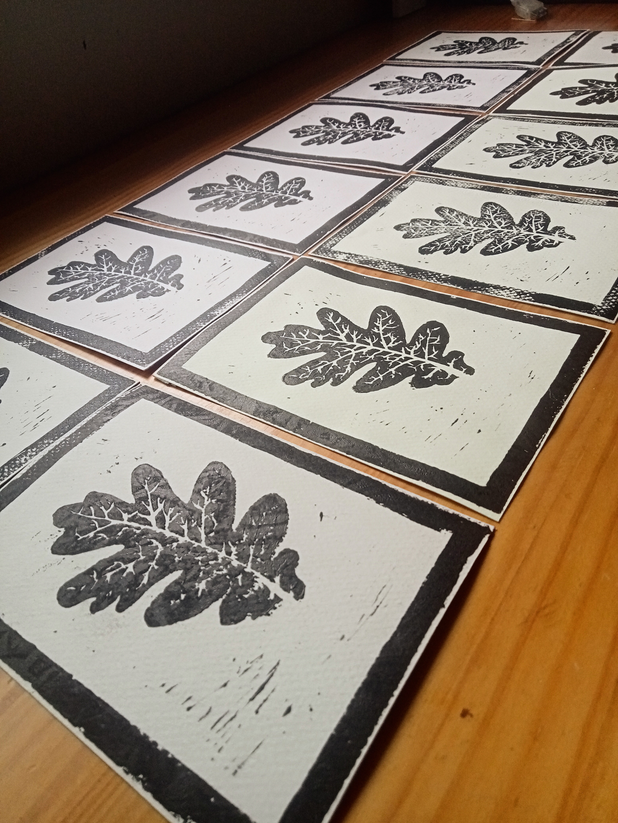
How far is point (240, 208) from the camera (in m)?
0.570
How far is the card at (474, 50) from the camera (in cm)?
84.1
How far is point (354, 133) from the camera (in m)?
0.659
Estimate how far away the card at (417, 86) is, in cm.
74.9
